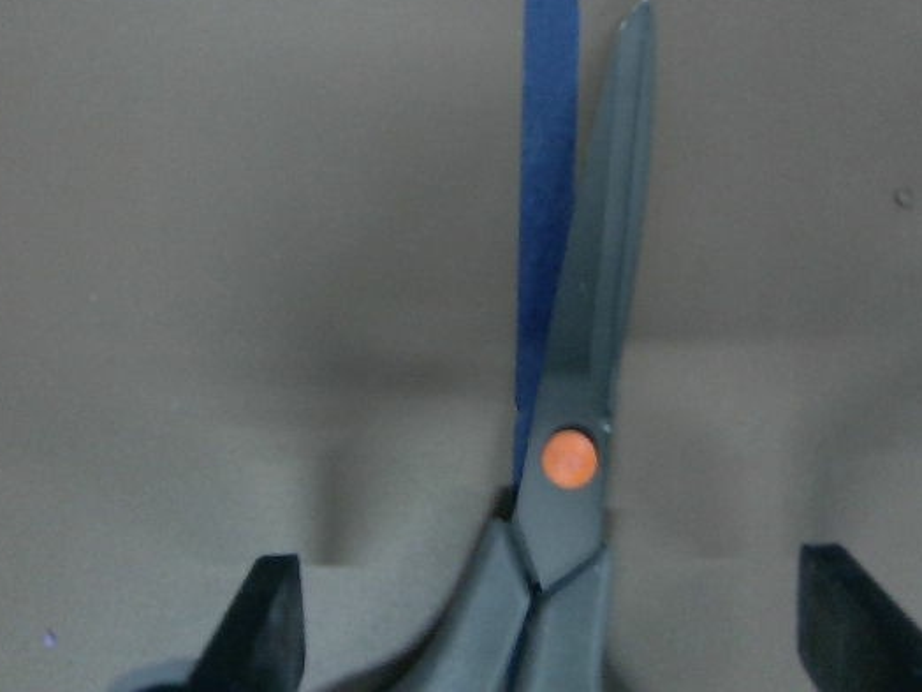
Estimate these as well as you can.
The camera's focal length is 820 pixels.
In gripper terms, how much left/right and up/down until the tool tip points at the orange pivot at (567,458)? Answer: right 0.3 centimeters and up 2.6 centimeters
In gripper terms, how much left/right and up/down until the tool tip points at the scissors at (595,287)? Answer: right 0.8 centimeters and up 5.6 centimeters
